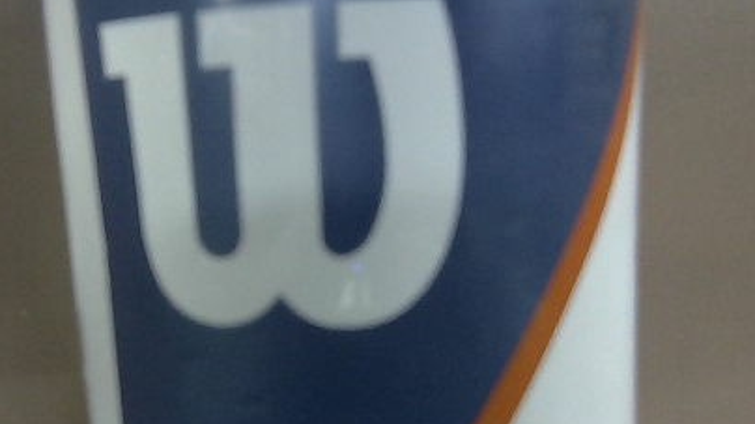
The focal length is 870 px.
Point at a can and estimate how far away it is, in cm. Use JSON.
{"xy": [344, 23], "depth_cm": 9.8}
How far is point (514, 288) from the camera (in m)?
0.11
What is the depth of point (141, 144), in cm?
10.5
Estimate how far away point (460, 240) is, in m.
0.10
